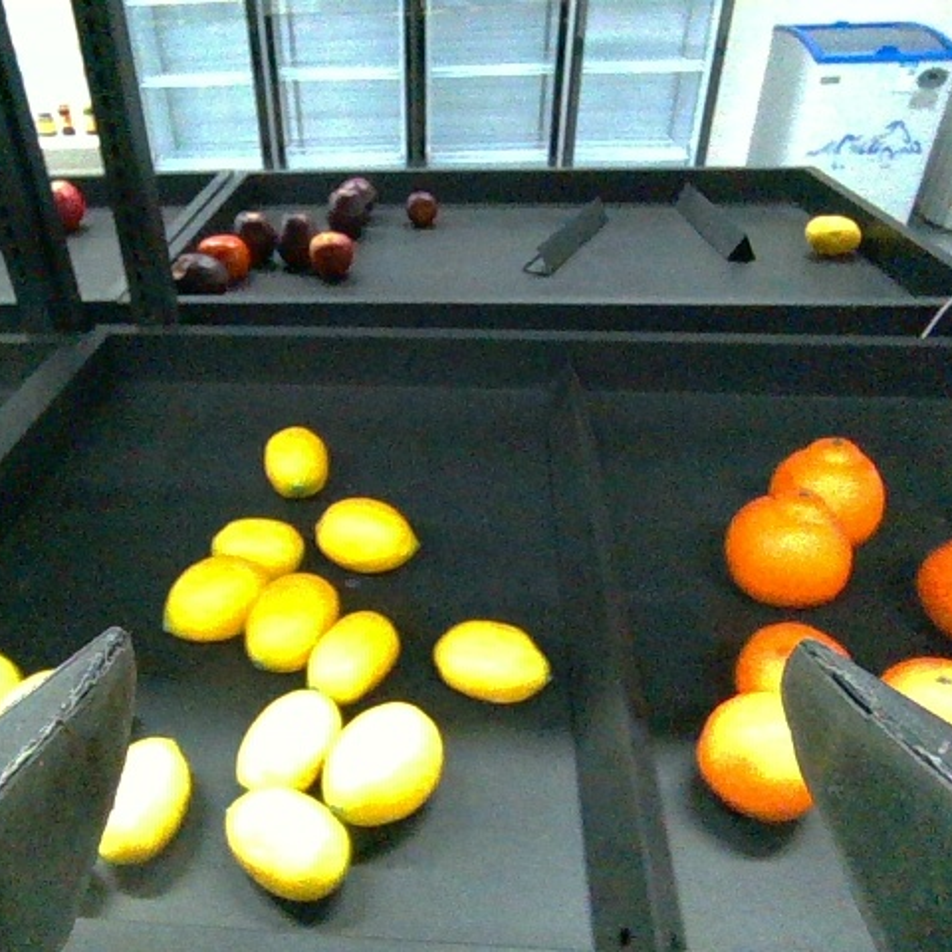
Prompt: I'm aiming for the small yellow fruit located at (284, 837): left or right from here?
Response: Going by the photo, left.

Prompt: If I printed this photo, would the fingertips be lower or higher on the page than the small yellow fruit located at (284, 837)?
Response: In the photo, the fingertips appear higher than the small yellow fruit located at (284, 837).

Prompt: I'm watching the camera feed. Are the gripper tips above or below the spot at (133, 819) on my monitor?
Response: The gripper tips appear above the spot at (133, 819) in the camera image.

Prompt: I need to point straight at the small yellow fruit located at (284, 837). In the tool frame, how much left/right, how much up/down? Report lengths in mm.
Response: The gripper should go 70 mm to the left and 326 mm down.

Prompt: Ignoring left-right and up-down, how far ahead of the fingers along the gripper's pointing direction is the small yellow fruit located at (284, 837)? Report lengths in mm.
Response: Around 209 mm to go.

